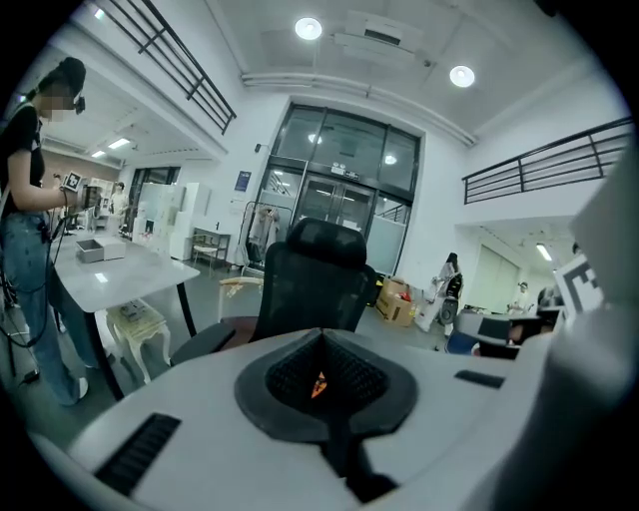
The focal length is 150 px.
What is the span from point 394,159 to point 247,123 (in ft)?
12.13

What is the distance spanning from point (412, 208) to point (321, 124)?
3.02 metres

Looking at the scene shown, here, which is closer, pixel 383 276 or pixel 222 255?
pixel 222 255

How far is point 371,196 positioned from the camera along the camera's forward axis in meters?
3.16

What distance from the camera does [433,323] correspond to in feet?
8.92

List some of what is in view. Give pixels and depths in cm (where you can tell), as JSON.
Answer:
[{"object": "orange bag", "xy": [318, 386]}, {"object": "chair", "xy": [315, 284], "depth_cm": 65.7}]

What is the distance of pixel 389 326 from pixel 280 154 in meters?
4.31

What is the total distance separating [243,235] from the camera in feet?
9.81

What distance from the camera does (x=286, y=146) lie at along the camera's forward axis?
3158mm

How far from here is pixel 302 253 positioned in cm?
67.7

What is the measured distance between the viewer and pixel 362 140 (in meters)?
3.10

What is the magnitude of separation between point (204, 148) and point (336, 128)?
3046 mm

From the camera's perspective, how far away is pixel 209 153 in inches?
94.20

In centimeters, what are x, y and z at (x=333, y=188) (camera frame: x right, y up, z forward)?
(34.3, 148.3, 316.0)

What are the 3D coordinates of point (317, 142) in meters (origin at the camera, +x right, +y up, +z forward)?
(-0.033, 2.699, 3.109)

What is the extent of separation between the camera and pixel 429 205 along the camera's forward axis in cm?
284.0
